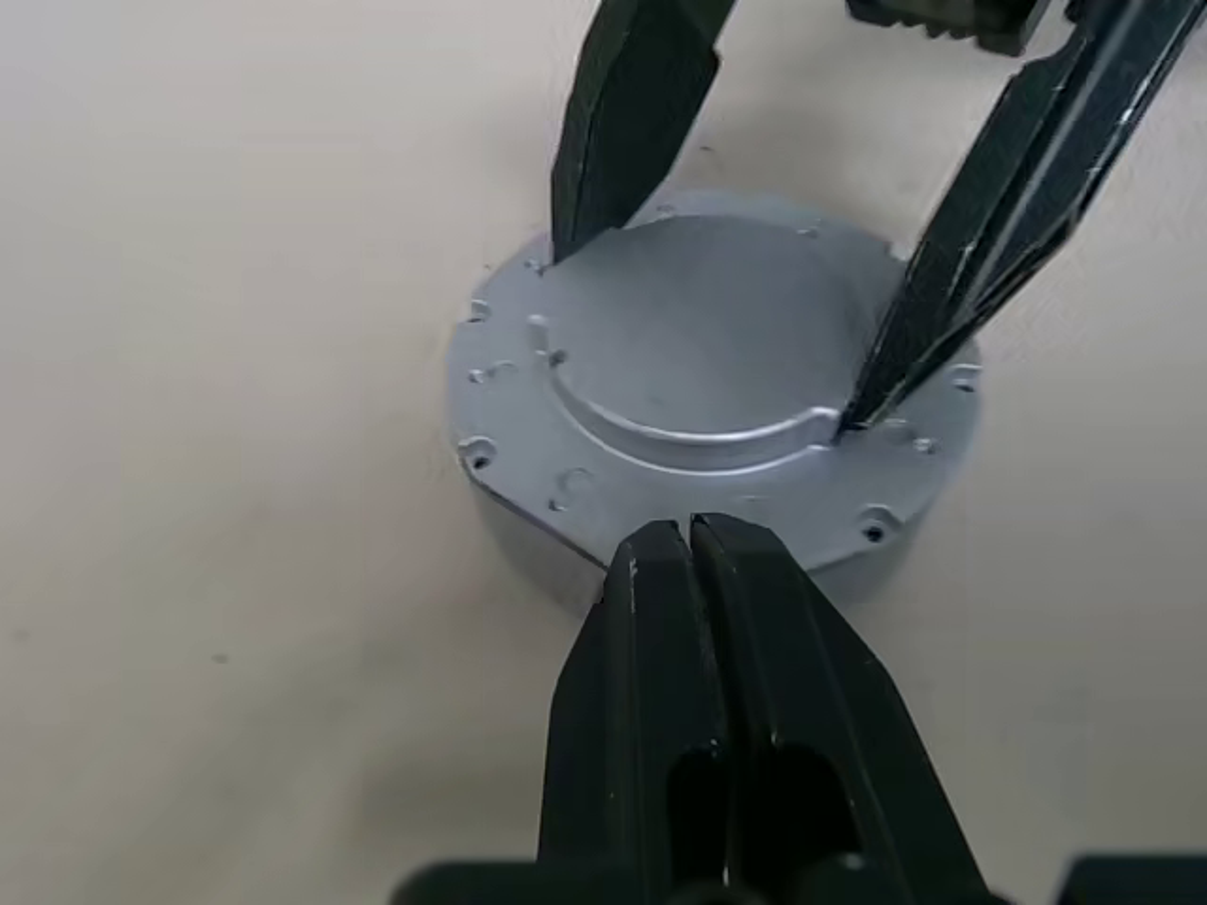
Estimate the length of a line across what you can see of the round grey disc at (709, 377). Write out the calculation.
Actual size ≈ 8.9 cm
Opposite edges: (449, 371), (975, 385)
Size in the image = √((975 - 449)² + (385 - 371)²) = 526 px
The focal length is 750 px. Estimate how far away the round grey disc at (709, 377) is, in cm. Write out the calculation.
Depth = focal length · actual size / size in the image = 750 · 8.9 / 526 = 12.7 cm
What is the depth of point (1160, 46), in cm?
9.4
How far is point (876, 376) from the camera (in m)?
0.12
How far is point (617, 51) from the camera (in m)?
0.13
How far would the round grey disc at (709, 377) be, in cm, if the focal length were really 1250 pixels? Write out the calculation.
Depth = focal length · actual size / size in the image = 1250 · 8.9 / 526 = 21.2 cm
